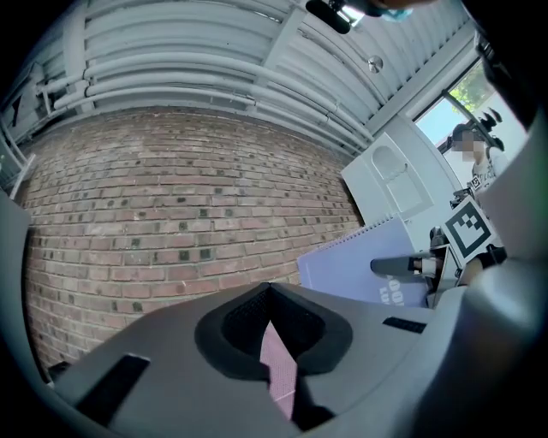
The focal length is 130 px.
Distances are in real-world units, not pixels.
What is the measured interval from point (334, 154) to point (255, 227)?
1.557m

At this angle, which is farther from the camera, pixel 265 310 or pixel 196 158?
pixel 196 158

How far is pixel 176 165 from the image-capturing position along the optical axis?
0.539 metres

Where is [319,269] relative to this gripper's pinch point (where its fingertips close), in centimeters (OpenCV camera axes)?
(9.7, 5.9, 15.5)

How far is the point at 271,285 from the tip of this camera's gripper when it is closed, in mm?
14

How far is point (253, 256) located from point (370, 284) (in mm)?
433

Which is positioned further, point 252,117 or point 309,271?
point 252,117

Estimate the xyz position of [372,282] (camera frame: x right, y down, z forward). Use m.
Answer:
(0.181, 0.115, 0.184)

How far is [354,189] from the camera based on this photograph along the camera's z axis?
1.038 metres

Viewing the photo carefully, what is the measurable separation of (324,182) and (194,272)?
3.539 feet

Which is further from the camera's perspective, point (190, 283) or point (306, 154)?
point (306, 154)

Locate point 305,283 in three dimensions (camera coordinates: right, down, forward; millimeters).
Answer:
(80, 158, 290)

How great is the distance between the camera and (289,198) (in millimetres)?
768

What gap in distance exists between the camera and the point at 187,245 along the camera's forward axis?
1.430ft

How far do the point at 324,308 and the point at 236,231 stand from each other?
0.516 meters

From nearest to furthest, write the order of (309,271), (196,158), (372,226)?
(372,226) → (309,271) → (196,158)

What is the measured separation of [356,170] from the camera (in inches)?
39.01

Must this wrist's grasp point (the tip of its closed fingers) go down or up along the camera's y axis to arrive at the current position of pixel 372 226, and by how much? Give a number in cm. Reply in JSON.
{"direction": "up", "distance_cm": 4.0}

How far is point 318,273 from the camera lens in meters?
0.267

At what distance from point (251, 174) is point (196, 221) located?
40.0 cm

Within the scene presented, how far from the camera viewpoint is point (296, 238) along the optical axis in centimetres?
66.6

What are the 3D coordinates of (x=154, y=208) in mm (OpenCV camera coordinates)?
(-487, -44, 425)

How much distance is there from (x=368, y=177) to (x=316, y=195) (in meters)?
0.508

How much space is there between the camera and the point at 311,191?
89.4 cm

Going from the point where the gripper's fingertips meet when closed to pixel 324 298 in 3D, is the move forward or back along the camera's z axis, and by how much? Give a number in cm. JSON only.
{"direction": "back", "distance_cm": 3.6}

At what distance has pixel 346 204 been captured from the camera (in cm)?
104.9

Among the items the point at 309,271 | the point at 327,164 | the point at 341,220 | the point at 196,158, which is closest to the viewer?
the point at 309,271
